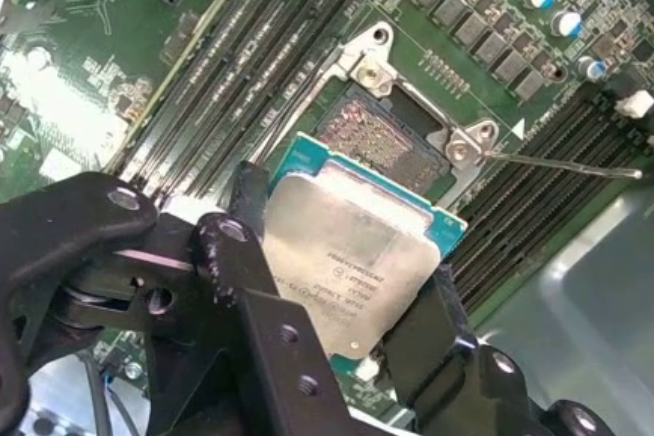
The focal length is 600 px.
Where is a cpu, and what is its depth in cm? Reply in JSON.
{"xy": [354, 249], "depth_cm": 13.4}
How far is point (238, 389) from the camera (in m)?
0.081
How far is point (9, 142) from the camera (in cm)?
23.3
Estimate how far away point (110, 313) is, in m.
0.105
